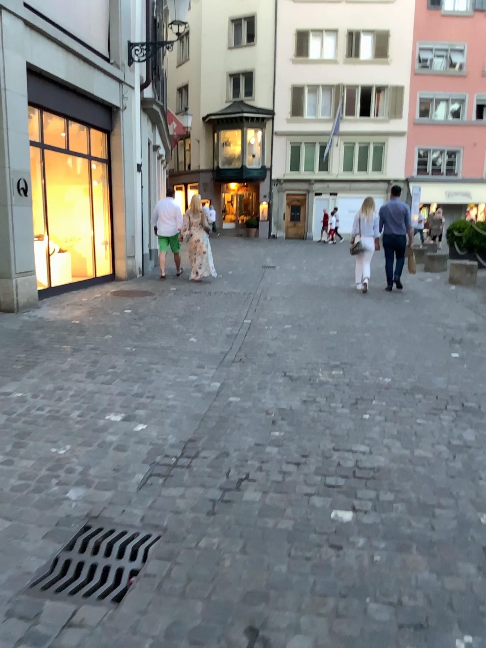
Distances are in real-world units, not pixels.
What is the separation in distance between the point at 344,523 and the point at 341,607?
51 cm

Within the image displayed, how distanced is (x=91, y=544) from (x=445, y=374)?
3226 mm

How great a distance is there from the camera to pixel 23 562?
2.10m

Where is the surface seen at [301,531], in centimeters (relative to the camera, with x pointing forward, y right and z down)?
(228, 25, 91)

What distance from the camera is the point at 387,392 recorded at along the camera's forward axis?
4.02m

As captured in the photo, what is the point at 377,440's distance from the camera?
125 inches

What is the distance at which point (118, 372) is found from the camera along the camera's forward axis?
4.46 m

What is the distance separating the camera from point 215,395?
13.2 ft

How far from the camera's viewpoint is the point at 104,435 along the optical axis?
3.25 m

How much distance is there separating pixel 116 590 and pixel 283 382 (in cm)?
250

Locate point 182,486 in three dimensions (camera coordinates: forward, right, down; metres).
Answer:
(2.69, -0.30, 0.85)

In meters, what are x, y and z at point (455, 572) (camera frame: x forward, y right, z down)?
(2.00, 0.80, 0.95)

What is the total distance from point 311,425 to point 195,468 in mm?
890

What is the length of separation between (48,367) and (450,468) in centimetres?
320

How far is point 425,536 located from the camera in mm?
2221

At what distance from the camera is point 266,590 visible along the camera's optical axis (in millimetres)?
1929

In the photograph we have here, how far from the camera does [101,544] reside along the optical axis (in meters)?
2.25

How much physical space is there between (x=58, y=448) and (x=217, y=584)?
147cm
